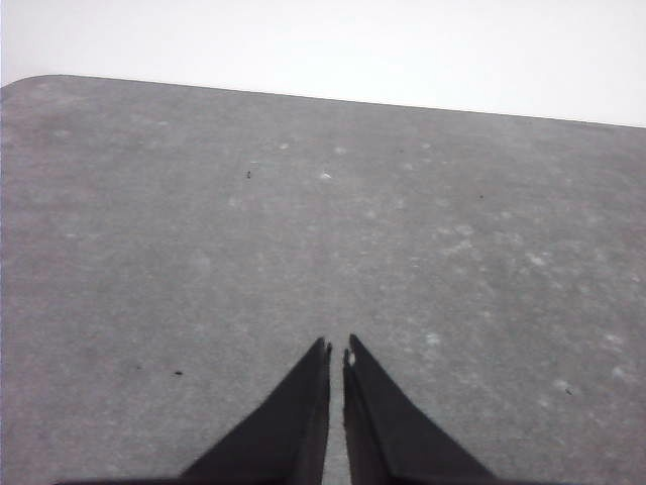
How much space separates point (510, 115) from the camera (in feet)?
2.424

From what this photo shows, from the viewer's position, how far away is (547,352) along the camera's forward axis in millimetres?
297

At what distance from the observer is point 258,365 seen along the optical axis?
0.262m

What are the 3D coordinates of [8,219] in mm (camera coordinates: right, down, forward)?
(-254, -17, 357)

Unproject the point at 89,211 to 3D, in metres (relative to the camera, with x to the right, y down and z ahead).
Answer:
(-0.203, -0.025, 0.379)

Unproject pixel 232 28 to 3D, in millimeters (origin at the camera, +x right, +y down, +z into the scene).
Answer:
(-147, -303, 656)

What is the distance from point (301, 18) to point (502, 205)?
1.310ft

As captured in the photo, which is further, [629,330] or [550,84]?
[550,84]

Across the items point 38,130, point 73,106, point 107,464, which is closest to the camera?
point 107,464

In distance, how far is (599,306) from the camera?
343 millimetres

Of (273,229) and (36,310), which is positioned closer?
(36,310)

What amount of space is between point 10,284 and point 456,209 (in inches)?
14.39

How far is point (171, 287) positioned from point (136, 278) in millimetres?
26

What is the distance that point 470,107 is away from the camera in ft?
2.396

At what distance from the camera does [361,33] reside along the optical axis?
0.664 metres

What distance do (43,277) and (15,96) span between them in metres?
0.408

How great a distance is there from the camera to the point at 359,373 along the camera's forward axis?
0.103 metres

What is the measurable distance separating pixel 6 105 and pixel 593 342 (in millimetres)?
665

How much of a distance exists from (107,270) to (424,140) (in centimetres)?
42.1

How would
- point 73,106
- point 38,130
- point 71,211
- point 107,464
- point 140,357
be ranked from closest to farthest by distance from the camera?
point 107,464 → point 140,357 → point 71,211 → point 38,130 → point 73,106

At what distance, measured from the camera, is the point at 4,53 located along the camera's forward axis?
66.1cm

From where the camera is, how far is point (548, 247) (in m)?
0.406

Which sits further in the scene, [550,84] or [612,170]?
[550,84]
